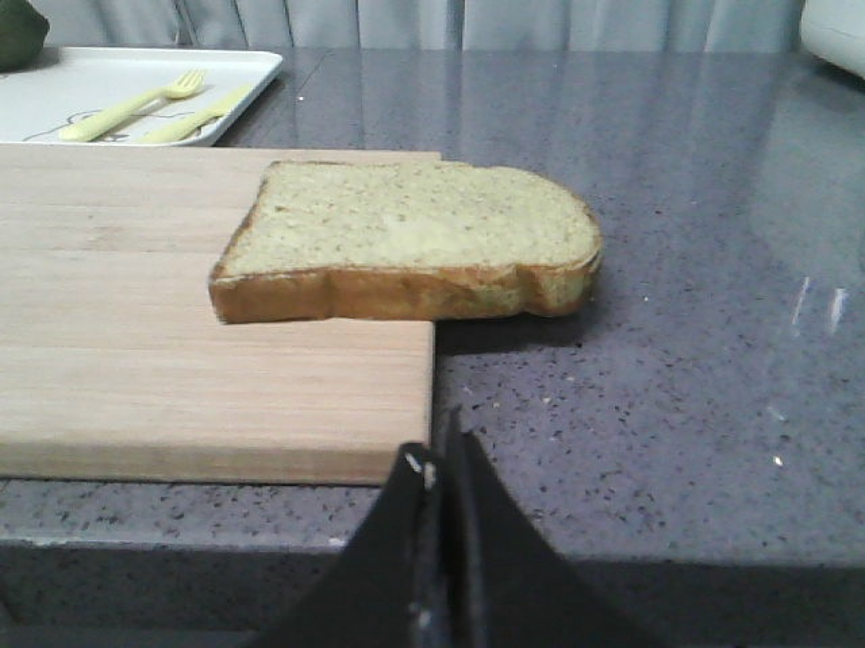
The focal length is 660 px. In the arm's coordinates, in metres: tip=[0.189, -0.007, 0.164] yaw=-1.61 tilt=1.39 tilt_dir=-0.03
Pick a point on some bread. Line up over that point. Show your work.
Bread: pixel (412, 236)
Going straight down, the gripper lands: below the image
Error right in the image: about -0.011 m
Error up in the image: about 0.149 m
Image right, in the arm's axes = (cos(yaw), sin(yaw)) = (cos(-1.61), sin(-1.61)) = (-0.039, -0.999)
Image up, in the arm's axes = (-sin(yaw), cos(yaw)) = (0.999, -0.039)
Move = error right * image right + error up * image up = -0.011 * (-0.039, -0.999) + 0.149 * (0.999, -0.039) = (0.149, 0.005) m
Target = tip + move = (0.189, -0.007) + (0.149, 0.005) = (0.338, -0.002) m
Distance to move = sqrt(0.149^2 + 0.005^2) = 0.149 m
Already lined up (within 0.02 m)? 0.149 >= 0.02, so no
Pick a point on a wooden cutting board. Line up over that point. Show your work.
Wooden cutting board: pixel (164, 339)
Going straight down, the gripper lands: below the image
Error right in the image: about -0.093 m
Error up in the image: about 0.103 m
Image right, in the arm's axes = (cos(yaw), sin(yaw)) = (cos(-1.61), sin(-1.61)) = (-0.039, -0.999)
Image up, in the arm's axes = (-sin(yaw), cos(yaw)) = (0.999, -0.039)
Move = error right * image right + error up * image up = -0.093 * (-0.039, -0.999) + 0.103 * (0.999, -0.039) = (0.107, 0.089) m
Target = tip + move = (0.189, -0.007) + (0.107, 0.089) = (0.296, 0.082) m
Distance to move = sqrt(0.107^2 + 0.089^2) = 0.139 m
Already lined up (within 0.02 m)? 0.139 >= 0.02, so no
